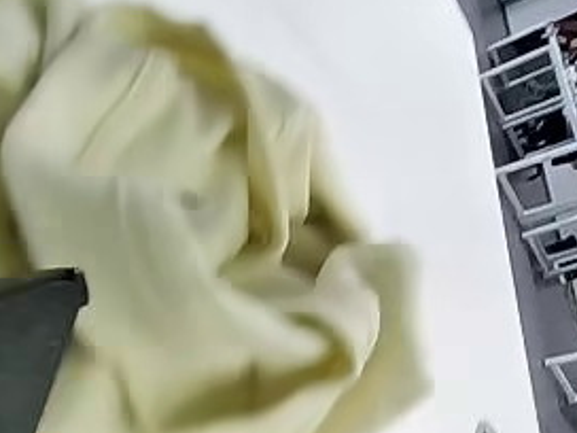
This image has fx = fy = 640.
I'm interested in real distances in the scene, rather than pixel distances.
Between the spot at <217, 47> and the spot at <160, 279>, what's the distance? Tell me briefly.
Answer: Close to 81 mm.
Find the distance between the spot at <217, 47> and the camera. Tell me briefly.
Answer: The camera is 180 mm from the spot at <217, 47>.
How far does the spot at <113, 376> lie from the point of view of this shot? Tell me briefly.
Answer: About 123 mm from the camera.
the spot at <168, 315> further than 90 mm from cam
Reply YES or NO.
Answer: YES.
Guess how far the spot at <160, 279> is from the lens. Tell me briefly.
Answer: Somewhere near 122 mm.
